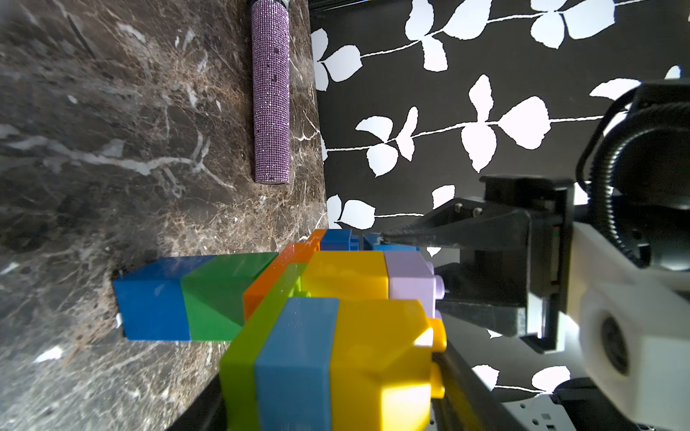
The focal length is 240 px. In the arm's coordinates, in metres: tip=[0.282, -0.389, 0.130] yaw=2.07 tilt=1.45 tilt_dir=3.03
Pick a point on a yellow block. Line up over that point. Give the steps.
Yellow block: pixel (341, 274)
Spot straight below the gripper: (102, 345)
Gap right in the picture ≈ -0.001 m
Gap up in the picture ≈ 0.026 m
Picture right, in the arm's axes = (cos(yaw), sin(yaw)) = (cos(2.07), sin(2.07)) = (-0.479, 0.878)
Picture up, in the arm's axes = (-sin(yaw), cos(yaw)) = (-0.878, -0.479)
Move = gap right × picture right + gap up × picture up = -0.001 × (-0.479, 0.878) + 0.026 × (-0.878, -0.479) = (-0.022, -0.013) m
Goal = tip + move = (0.282, -0.389) + (-0.022, -0.013) = (0.260, -0.402) m
Distance to move = √((-0.022)² + (-0.013)²) = 0.026 m
Lined up before moving (within 0.02 m)? 0.026 ≥ 0.02, so no
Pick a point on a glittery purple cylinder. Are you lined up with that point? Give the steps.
Glittery purple cylinder: pixel (276, 72)
Spot straight below the gripper: (102, 345)
Gap right in the picture ≈ 0.042 m
Gap up in the picture ≈ 0.242 m
Picture right, in the arm's axes = (cos(yaw), sin(yaw)) = (cos(2.07), sin(2.07)) = (-0.479, 0.878)
Picture up, in the arm's axes = (-sin(yaw), cos(yaw)) = (-0.878, -0.479)
Move = gap right × picture right + gap up × picture up = 0.042 × (-0.479, 0.878) + 0.242 × (-0.878, -0.479) = (-0.233, -0.079) m
Goal = tip + move = (0.282, -0.389) + (-0.233, -0.079) = (0.049, -0.468) m
Distance to move = √((-0.233)² + (-0.079)²) = 0.246 m
Lined up (within 0.02 m)? 0.246 ≥ 0.02, so no
